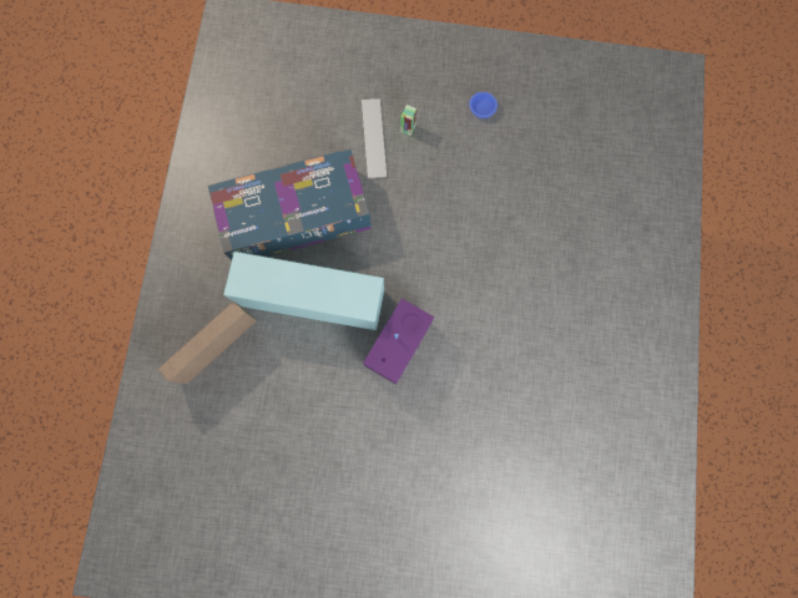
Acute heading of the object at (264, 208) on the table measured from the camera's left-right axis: 16°
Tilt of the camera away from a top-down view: 11°
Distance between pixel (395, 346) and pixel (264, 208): 30.3 cm
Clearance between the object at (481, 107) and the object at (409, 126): 10.1 cm
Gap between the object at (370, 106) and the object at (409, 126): 3.2 cm
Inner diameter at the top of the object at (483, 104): 4.2 cm
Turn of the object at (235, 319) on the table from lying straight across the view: 44°
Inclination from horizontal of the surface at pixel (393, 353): 1°
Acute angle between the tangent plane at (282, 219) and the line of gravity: 90°
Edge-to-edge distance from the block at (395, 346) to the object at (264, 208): 14.5 cm
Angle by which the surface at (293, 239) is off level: 89°
